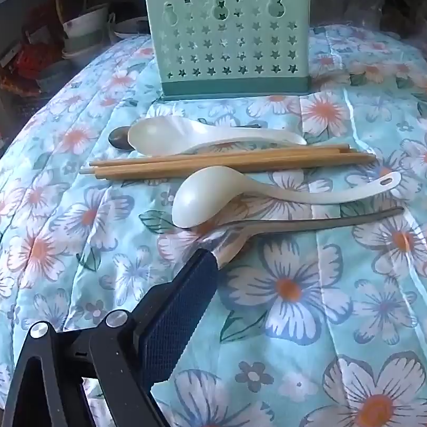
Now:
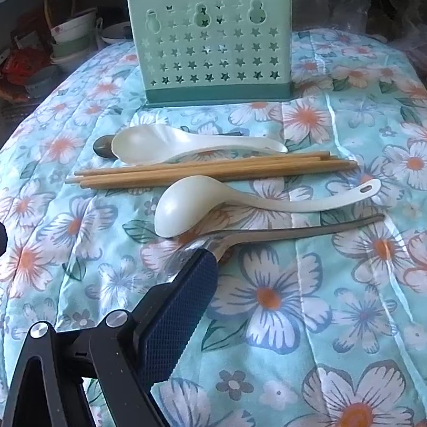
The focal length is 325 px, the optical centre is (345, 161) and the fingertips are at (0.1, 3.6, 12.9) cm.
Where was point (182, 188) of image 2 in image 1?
[200, 179]
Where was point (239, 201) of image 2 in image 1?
[258, 192]
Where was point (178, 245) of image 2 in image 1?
[197, 235]
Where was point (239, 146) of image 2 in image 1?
[257, 138]
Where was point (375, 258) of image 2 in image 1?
[394, 250]
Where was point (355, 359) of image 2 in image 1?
[376, 350]
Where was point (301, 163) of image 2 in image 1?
[320, 155]
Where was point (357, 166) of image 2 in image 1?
[376, 160]
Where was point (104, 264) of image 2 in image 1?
[120, 255]
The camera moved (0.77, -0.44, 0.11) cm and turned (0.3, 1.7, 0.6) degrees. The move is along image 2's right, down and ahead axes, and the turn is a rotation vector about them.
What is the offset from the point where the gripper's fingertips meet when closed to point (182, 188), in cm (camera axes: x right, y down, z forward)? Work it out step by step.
Match in image 1: (200, 179)
Lens distortion: too large to triangulate
Estimated depth ≈ 20.6 cm
Right of the camera ≈ -11.4 cm
Down from the camera ≈ 1.9 cm
Offset = (right, down, depth) - fingertips = (-11.4, 1.9, 20.6) - (0.1, 3.6, 12.9) = (-11.5, -1.7, 7.7) cm
Is that point where the fingertips would close? no
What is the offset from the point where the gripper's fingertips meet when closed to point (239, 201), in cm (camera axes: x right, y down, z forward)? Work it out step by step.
Match in image 1: (258, 192)
Lens distortion: too large to triangulate
Estimated depth ≈ 21.8 cm
Right of the camera ≈ -7.5 cm
Down from the camera ≈ 2.8 cm
Offset = (right, down, depth) - fingertips = (-7.5, 2.8, 21.8) - (0.1, 3.6, 12.9) = (-7.6, -0.8, 8.9) cm
Is that point where the fingertips would close? no
